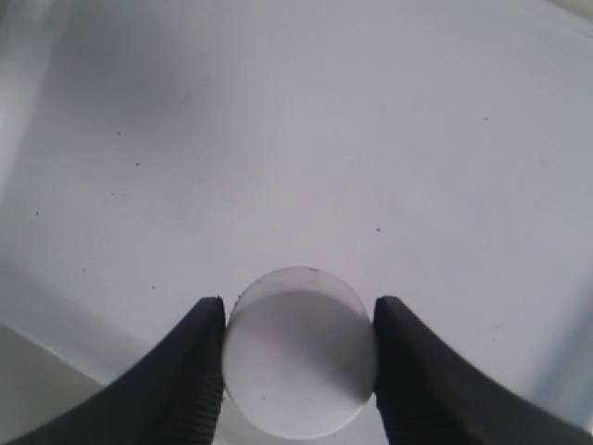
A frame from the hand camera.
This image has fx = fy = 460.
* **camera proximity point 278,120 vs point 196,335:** point 196,335
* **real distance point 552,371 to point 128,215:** 6.9 in
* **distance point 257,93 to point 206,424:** 5.3 in
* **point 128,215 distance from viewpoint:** 7.5 in
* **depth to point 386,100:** 6.7 in
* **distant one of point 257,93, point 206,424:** point 257,93
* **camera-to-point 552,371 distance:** 6.7 in
